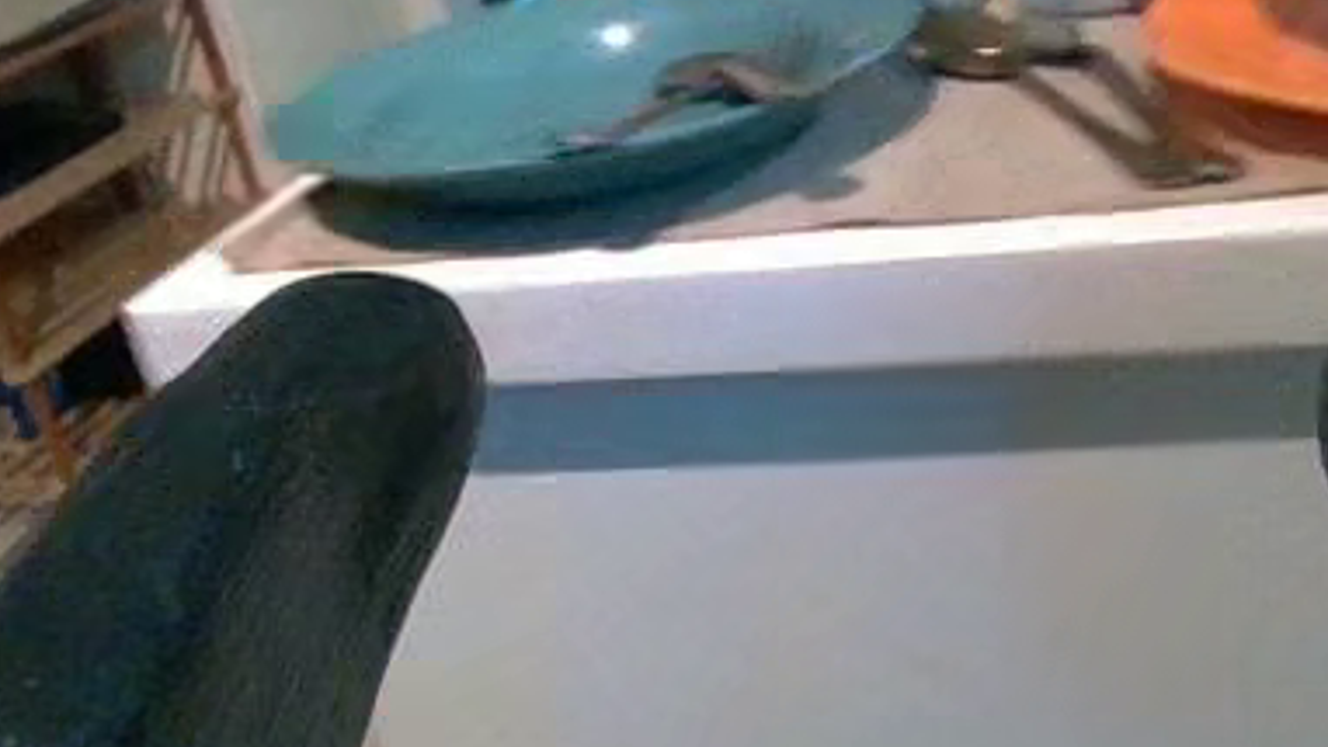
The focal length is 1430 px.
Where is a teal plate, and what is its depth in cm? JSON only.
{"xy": [589, 78], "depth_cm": 60.2}
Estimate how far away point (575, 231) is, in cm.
45.5
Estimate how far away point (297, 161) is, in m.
0.477
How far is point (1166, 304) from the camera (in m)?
0.393
